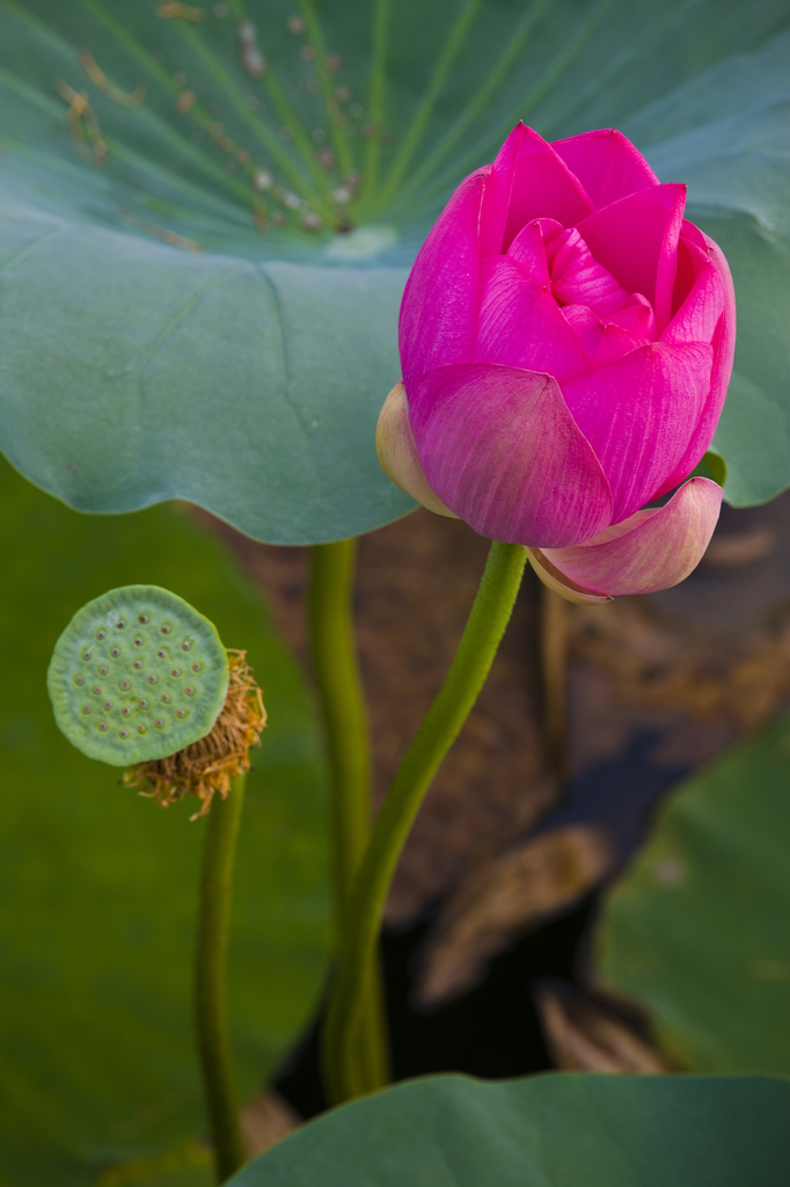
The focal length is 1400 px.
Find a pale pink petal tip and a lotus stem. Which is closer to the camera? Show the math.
Pale pink petal tip: pixel (645, 545), depth ≈ 34.3 cm
Lotus stem: pixel (409, 802), depth ≈ 40.9 cm
Depths: 34.3 < 40.9
Answer: pale pink petal tip
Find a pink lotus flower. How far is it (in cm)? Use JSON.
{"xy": [567, 363], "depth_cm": 32.8}
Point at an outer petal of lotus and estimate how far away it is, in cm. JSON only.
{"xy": [509, 456], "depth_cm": 32.7}
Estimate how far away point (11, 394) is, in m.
0.450
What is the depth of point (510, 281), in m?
0.327
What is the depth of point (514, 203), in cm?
34.9
